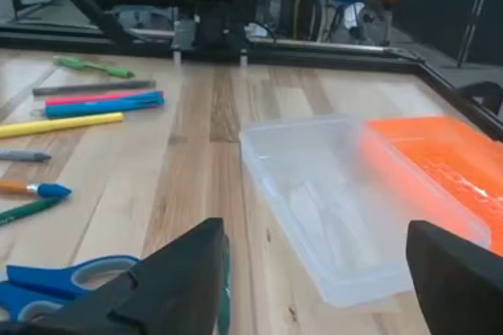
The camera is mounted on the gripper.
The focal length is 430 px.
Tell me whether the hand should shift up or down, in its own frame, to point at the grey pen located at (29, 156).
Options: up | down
down
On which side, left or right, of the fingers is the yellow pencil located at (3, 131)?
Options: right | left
left
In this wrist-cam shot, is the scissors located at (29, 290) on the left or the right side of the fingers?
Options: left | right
left
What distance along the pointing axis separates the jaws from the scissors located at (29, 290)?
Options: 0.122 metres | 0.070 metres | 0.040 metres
0.122 metres
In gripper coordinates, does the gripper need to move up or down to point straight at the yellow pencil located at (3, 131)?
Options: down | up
down
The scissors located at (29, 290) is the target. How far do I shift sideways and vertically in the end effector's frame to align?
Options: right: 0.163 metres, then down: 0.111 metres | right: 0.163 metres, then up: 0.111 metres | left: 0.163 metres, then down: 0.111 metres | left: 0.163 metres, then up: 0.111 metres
left: 0.163 metres, then down: 0.111 metres
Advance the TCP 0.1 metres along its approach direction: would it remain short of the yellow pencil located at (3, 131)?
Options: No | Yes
Yes
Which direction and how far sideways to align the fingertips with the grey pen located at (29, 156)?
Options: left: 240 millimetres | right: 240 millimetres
left: 240 millimetres
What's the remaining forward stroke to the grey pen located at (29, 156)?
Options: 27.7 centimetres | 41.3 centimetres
27.7 centimetres
